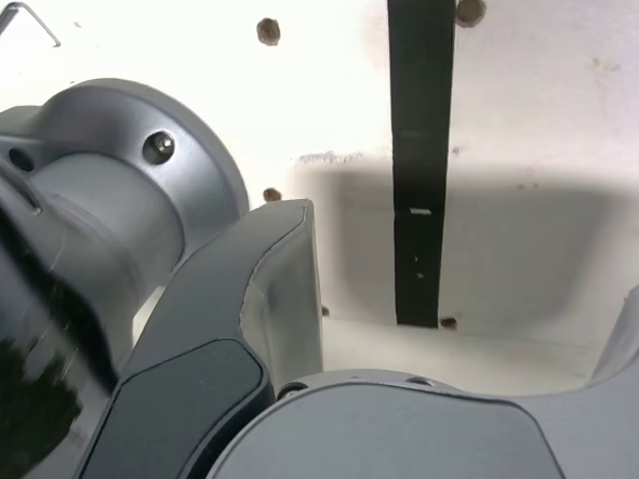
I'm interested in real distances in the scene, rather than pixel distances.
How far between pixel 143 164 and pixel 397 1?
108mm

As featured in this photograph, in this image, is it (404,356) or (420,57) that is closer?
(420,57)

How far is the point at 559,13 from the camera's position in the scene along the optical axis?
122 millimetres

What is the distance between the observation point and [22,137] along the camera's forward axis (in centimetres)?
16.3

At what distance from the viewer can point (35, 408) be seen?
4.55 inches

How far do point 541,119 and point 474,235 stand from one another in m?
0.051

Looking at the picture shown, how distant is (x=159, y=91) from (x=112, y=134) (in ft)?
0.082

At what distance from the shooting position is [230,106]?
16.4 cm

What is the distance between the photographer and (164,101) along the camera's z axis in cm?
16.4

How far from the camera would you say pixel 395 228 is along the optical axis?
0.589 feet

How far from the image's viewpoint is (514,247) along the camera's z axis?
0.171 metres

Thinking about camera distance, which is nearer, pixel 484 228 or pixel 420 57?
pixel 420 57

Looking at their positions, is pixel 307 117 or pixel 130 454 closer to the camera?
pixel 130 454

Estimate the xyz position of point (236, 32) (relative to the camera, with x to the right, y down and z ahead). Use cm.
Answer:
(-2.9, -7.2, 14.6)

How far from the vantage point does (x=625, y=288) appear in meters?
0.170

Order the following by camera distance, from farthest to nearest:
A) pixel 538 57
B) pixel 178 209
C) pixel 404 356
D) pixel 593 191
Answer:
pixel 404 356
pixel 178 209
pixel 593 191
pixel 538 57

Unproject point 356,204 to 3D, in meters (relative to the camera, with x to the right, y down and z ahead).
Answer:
(0.015, -0.014, 0.177)

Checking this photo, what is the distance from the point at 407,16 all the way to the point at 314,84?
38mm

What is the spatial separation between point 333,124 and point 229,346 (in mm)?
107

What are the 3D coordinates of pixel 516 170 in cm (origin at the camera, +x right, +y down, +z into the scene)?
(7.0, -2.5, 15.2)

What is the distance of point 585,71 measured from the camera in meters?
0.129

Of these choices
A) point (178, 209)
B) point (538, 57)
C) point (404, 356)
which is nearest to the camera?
point (538, 57)

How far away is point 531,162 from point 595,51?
0.038m
